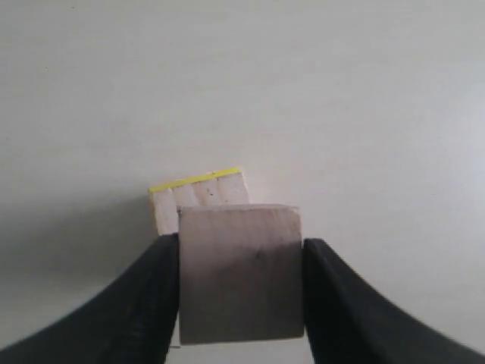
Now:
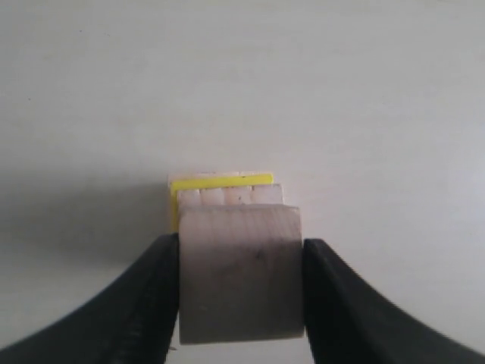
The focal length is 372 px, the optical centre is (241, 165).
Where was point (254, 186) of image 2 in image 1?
[218, 177]
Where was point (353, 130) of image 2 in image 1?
[313, 117]
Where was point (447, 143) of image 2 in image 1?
[399, 116]
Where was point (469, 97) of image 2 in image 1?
[412, 71]
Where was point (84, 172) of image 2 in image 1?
[69, 197]
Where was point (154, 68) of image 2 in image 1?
[120, 90]
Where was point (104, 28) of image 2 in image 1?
[67, 60]
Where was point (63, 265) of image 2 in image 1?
[63, 287]
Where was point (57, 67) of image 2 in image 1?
[28, 103]
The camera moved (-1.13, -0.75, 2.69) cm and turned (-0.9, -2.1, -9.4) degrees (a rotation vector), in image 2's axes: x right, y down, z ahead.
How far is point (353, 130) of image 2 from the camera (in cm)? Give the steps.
In image 1: (313, 117)
Lens distortion: small
With the camera's turn undone = (313, 117) rotated by (0.9, 2.1, 9.4) degrees = (335, 124)
Disparity in x = 335 - 353 = -18 px
Pixels from centre = 335 - 241 = 94 px
Depth = (focal length * move right - pixels from centre * move ahead) / disparity = (372 * (-1.13) - 94 * 2.69) / (-18) = (-420.36 - 252.86) / (-18) = -673.22 / (-18) = 37.4 cm
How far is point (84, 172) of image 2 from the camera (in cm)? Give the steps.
In image 1: (69, 197)
Lens distortion: small
With the camera's turn undone = (69, 197) rotated by (0.9, 2.1, 9.4) degrees = (83, 164)
Disparity in y = 164 - 172 = -8 px, too small to triangulate
Depth: about 34.0 cm
